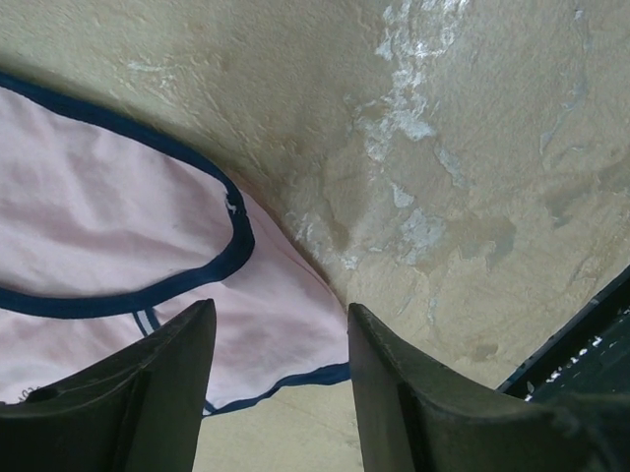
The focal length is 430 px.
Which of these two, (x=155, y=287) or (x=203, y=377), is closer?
(x=203, y=377)

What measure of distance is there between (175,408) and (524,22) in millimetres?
140

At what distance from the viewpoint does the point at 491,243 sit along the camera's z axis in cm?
16.7

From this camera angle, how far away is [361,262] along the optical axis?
0.551 ft

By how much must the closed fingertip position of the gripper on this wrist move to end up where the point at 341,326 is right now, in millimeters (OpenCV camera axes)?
(23, 15, 38)

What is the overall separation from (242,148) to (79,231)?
6.9cm

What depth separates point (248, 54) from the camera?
0.123 meters

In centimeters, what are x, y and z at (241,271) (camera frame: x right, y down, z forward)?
(-2.9, 1.4, 16.7)

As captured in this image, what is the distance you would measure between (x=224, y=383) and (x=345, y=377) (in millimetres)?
55

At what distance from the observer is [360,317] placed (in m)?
0.123

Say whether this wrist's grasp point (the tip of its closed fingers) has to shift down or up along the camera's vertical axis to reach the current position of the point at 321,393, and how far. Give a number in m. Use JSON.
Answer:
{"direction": "down", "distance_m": 0.054}

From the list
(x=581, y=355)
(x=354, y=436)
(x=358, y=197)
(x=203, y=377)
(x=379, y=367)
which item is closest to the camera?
(x=379, y=367)

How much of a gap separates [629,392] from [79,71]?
0.278 m

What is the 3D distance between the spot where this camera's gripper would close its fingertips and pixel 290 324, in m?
0.039

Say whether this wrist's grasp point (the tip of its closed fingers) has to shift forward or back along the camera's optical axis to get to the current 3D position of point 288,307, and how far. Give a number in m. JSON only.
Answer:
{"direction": "forward", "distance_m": 0.030}

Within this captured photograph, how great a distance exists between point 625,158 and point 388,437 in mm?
133

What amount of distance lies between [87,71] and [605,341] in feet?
0.769

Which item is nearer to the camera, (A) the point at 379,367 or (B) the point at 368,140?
(A) the point at 379,367

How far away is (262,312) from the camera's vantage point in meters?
0.179

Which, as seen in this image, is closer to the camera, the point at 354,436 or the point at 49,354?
the point at 49,354

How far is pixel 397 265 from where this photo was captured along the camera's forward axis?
17.0cm

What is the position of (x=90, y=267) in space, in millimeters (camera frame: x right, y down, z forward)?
(-87, 12, 161)

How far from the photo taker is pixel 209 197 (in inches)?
5.83

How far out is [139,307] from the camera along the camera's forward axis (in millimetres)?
169

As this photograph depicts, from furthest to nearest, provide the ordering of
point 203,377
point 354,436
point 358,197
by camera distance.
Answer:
point 354,436
point 358,197
point 203,377

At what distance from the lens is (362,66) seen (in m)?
0.127

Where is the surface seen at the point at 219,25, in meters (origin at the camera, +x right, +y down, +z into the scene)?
(-0.027, -0.060, 0.119)
